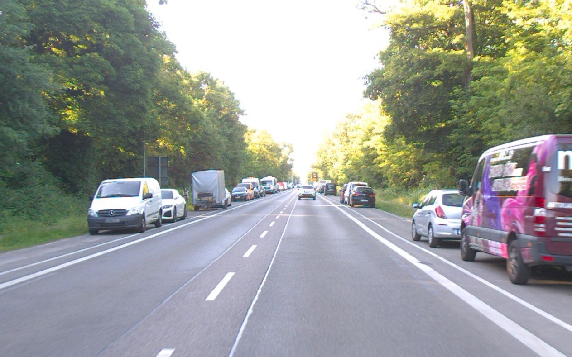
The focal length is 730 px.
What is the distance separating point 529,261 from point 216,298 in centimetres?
502

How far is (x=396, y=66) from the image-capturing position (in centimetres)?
4544

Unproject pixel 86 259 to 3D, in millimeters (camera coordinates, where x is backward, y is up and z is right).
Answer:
(-16394, -1696, -4397)

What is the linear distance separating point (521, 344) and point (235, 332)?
2.89 metres

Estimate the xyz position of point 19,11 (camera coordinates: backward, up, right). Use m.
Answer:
(-30.84, 6.59, -10.99)

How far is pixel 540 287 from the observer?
1128 centimetres

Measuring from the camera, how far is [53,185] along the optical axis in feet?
126

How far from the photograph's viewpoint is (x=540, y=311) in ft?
29.6

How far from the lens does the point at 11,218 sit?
102ft

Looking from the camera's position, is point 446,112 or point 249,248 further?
point 446,112

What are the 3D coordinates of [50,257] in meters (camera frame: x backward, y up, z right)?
(-17.17, -1.73, -5.42)

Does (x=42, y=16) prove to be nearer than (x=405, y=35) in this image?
Yes

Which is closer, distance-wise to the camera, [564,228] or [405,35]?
[564,228]

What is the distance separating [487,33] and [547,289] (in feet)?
119

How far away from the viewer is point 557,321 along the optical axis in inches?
330

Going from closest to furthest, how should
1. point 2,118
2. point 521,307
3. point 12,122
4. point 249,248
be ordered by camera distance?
point 521,307 < point 249,248 < point 12,122 < point 2,118

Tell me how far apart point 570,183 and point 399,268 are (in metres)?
3.95

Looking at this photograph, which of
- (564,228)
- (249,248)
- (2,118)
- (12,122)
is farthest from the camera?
(2,118)

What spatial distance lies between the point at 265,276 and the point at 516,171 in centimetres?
458

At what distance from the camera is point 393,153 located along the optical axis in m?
72.6

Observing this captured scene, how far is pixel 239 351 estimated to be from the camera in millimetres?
6745

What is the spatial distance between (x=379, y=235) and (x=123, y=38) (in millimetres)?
24118

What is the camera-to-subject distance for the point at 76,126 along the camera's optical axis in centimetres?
4167
